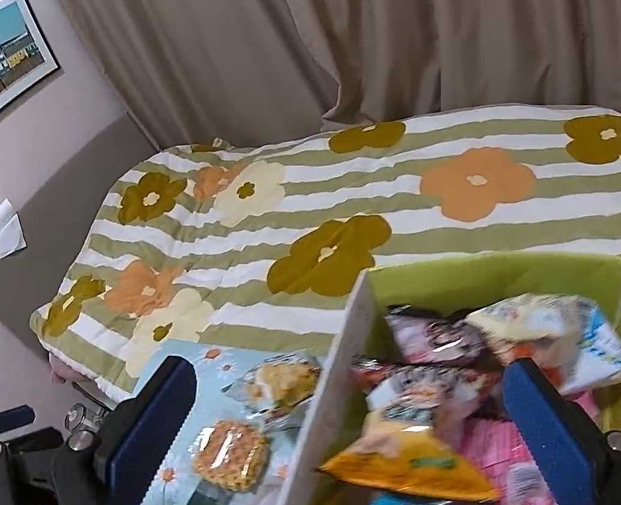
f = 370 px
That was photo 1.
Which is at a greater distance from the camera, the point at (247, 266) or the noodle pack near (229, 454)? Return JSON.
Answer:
{"value": "point at (247, 266)"}
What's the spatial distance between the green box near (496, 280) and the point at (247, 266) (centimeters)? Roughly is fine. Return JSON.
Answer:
{"value_cm": 75}
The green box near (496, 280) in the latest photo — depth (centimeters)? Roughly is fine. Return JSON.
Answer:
{"value_cm": 31}
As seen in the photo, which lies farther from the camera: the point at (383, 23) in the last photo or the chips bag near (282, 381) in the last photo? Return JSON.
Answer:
{"value": "point at (383, 23) in the last photo"}
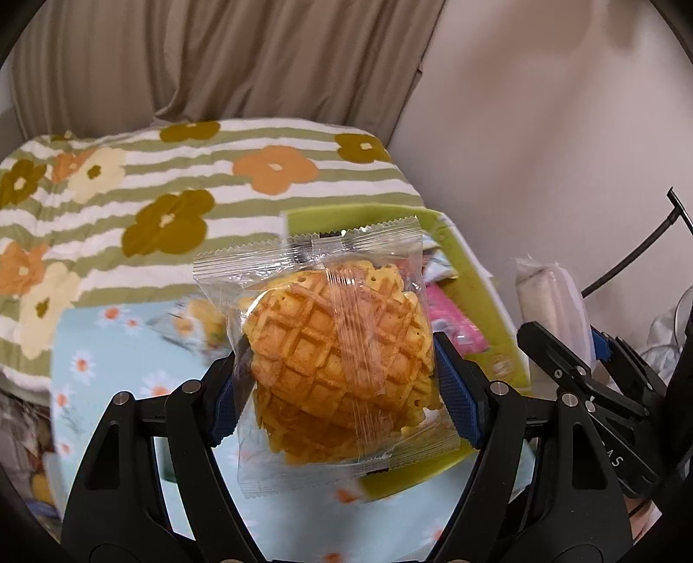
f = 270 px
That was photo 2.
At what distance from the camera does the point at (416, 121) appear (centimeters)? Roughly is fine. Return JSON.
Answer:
{"value_cm": 121}
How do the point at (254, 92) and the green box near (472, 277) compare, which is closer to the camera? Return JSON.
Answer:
{"value": "green box near (472, 277)"}
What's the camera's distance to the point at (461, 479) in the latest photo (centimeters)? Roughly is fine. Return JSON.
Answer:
{"value_cm": 28}
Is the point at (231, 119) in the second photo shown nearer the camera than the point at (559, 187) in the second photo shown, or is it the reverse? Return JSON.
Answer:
{"value": "point at (559, 187) in the second photo shown"}
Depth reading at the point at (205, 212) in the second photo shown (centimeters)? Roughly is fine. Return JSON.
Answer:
{"value_cm": 72}
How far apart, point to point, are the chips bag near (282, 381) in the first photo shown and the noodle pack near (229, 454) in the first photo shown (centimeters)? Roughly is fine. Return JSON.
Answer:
{"value_cm": 11}
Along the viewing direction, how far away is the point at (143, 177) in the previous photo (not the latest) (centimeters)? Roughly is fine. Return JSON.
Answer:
{"value_cm": 148}
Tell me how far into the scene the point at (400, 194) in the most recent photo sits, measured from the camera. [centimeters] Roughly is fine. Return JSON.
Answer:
{"value_cm": 97}
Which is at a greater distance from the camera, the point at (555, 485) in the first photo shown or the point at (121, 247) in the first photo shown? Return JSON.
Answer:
{"value": "point at (121, 247) in the first photo shown"}
